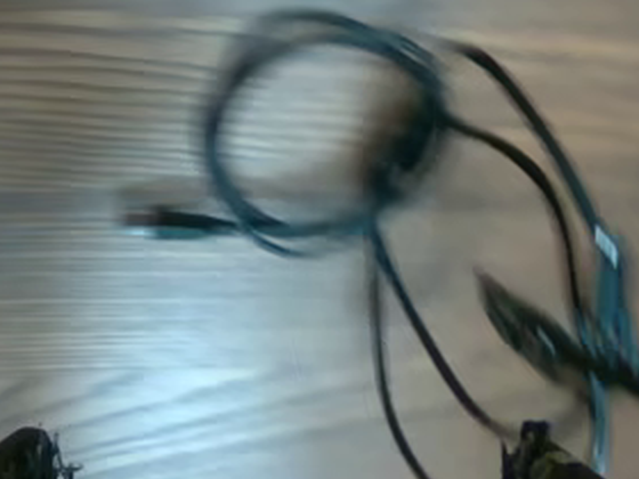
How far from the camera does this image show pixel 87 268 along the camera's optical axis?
319mm

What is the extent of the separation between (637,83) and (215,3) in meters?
0.194

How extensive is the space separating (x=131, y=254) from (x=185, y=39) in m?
0.096

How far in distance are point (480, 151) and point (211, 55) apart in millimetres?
128

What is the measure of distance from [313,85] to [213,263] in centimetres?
9.1

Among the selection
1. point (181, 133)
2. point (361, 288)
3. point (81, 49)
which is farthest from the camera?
point (361, 288)

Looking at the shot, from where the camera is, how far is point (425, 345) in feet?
1.231

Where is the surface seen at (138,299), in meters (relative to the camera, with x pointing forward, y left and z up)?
(0.331, 0.081, -0.027)

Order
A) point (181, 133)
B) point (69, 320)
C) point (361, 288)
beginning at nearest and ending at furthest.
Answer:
point (181, 133) → point (69, 320) → point (361, 288)

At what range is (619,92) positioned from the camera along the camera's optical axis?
33.8cm

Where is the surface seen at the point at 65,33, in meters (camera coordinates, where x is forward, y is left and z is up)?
(0.276, 0.097, 0.079)

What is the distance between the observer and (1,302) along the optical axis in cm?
31.7

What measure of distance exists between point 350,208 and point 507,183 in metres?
0.075

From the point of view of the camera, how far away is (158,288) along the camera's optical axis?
1.085ft

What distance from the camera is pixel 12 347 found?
328mm

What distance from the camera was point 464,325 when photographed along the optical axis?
0.375 metres

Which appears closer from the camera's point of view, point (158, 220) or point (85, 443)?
point (158, 220)

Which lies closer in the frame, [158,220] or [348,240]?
[158,220]

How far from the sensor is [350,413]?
384mm

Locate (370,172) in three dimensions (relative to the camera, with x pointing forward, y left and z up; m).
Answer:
(0.328, -0.022, 0.030)

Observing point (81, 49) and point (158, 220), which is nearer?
point (81, 49)

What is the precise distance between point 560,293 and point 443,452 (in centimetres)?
10.8

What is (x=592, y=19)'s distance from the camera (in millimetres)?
320
